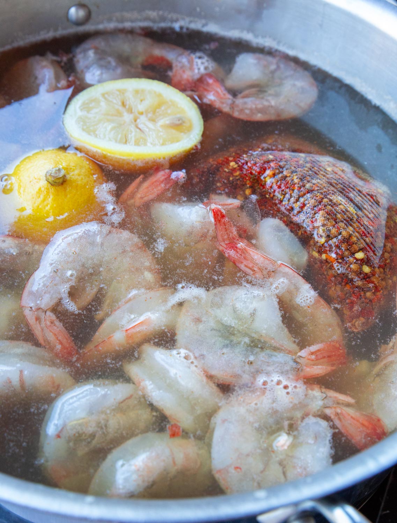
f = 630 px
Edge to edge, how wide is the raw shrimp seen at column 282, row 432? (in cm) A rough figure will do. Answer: 4 cm
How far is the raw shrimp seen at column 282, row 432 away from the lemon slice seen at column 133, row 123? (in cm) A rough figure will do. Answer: 17 cm
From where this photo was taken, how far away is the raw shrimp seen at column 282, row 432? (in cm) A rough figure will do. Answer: 24 cm
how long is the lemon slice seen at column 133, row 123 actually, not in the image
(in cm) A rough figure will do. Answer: 7 cm
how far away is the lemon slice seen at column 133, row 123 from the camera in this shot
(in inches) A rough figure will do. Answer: 13 in
